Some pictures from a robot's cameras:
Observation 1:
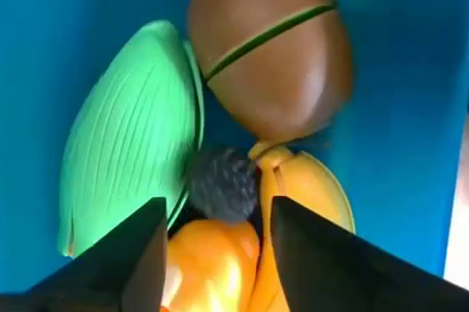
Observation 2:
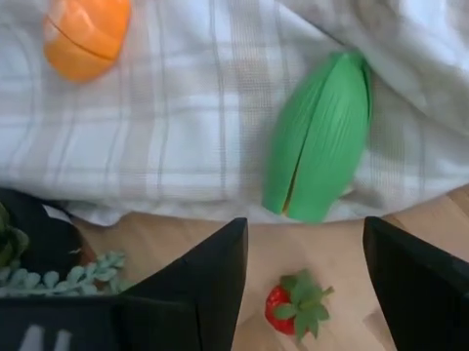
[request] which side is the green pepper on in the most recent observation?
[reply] right
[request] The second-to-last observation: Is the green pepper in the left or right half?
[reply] left
